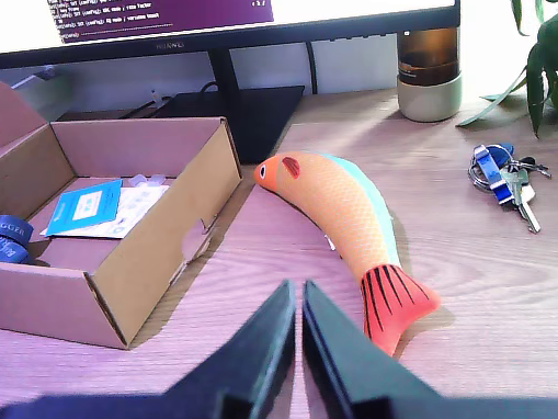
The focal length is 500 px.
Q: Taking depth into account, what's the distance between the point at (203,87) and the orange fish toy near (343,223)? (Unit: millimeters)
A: ~384mm
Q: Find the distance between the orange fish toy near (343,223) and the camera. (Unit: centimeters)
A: ~34.4cm
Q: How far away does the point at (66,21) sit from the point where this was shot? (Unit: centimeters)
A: ~51.9cm
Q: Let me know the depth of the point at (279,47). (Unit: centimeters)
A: ~61.6cm
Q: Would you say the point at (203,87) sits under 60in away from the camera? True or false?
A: true
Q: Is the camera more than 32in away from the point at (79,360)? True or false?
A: false
